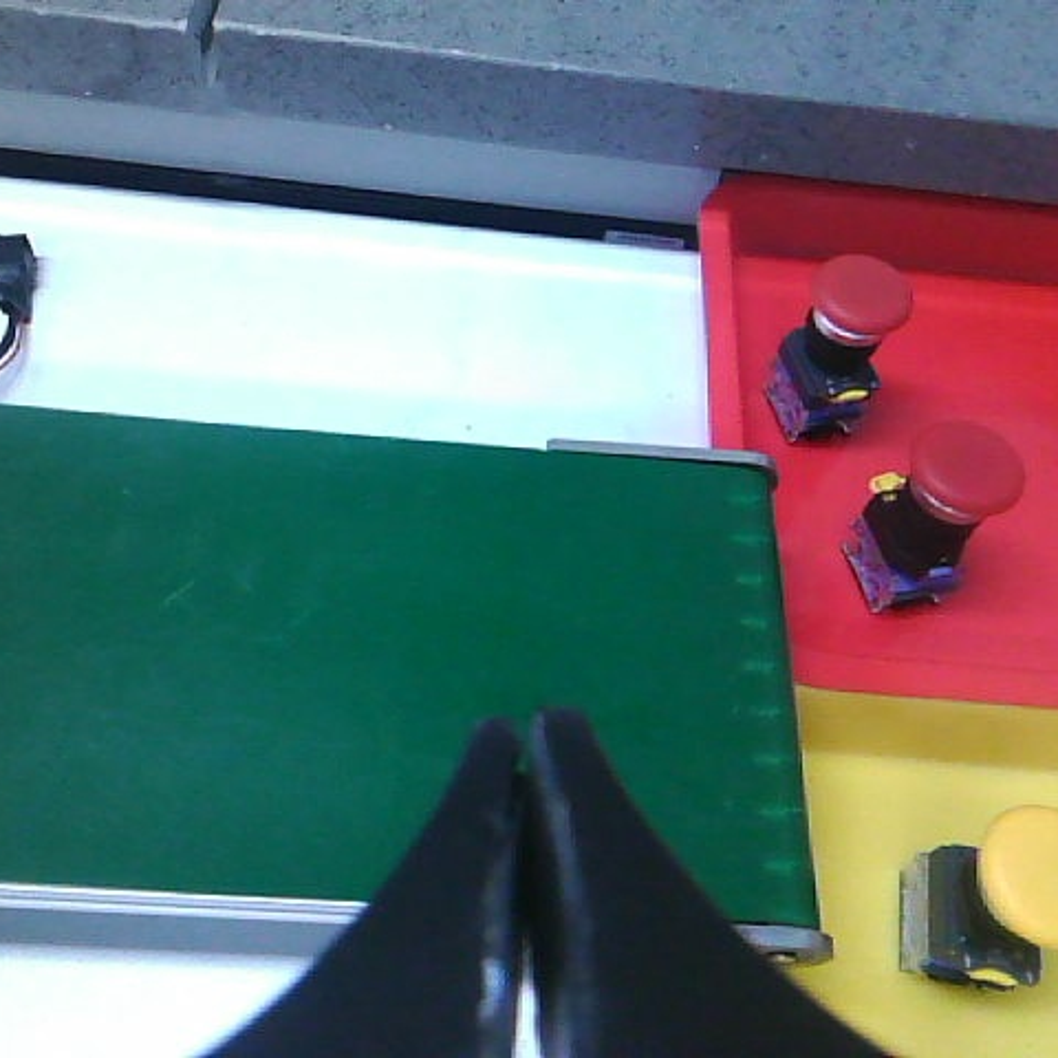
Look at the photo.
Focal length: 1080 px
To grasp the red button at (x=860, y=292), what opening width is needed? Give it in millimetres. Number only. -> 36
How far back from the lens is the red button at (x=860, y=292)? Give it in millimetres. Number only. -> 405
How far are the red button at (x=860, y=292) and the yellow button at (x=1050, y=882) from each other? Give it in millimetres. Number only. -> 213
